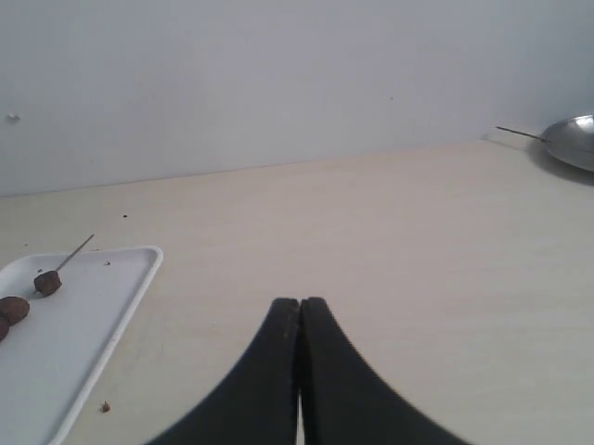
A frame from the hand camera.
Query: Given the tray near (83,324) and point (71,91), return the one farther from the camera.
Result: point (71,91)
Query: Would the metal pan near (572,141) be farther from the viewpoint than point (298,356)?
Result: Yes.
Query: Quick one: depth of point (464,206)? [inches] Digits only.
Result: 20.3
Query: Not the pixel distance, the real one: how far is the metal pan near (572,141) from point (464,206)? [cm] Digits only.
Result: 20.9
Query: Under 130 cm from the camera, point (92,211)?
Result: Yes.
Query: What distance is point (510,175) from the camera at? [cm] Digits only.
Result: 56.3
